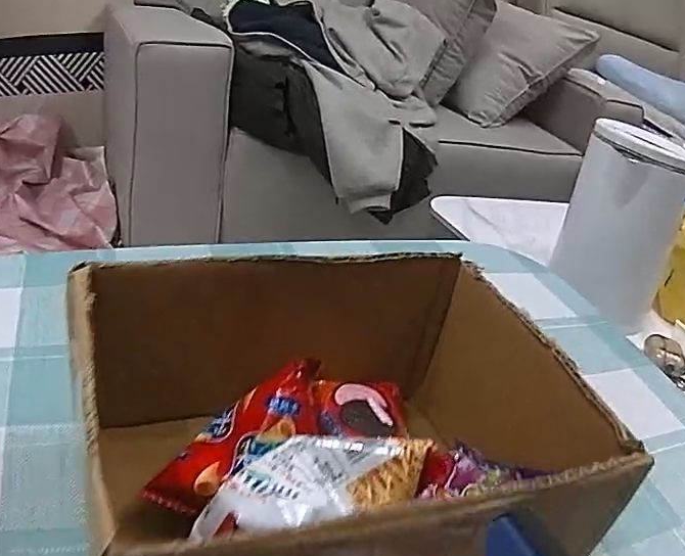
### So how far away from us is the grey sofa near x=267, y=185 in this picture (millimetres)? Return JSON.
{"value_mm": 1275}

### Tell me if the point at x=349, y=45 is beyond 2000 millimeters from the camera. Return JSON.
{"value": false}

### How far is the white cylindrical bin near x=624, y=215 from the white noodle packet near x=312, y=480 (millimetres)? Return JSON.
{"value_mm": 588}

### From the camera's point of view, is the point at x=427, y=508 or the white noodle packet near x=312, y=480 farther away? Return JSON.
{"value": "white noodle packet near x=312, y=480"}

### need distance the point at x=427, y=508 to the grey sofa near x=267, y=185
Report lengths in millimetres. Return JSON.
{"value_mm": 1145}

### What distance separates the point at x=520, y=206 from the point at x=178, y=58 (millimetres)? Return JSON.
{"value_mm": 659}

### What's the camera's distance to the white cylindrical bin near x=624, y=215 (millimetres)? Return JSON.
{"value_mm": 668}

